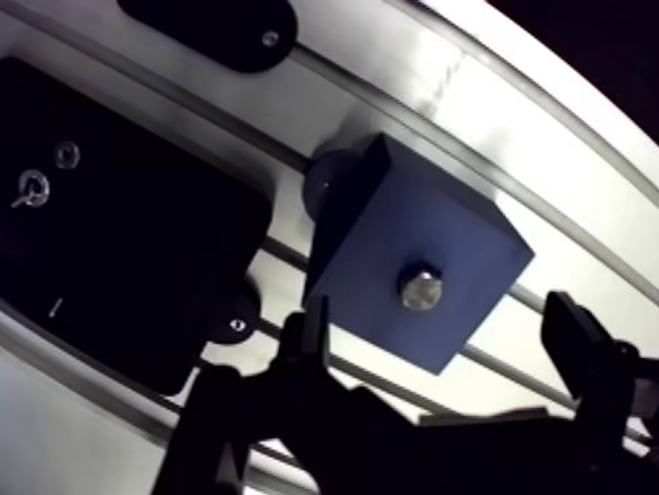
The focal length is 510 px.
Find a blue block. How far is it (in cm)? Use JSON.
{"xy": [403, 219], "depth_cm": 20.1}
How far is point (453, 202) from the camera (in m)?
0.20
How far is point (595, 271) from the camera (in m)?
0.29
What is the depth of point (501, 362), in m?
0.32
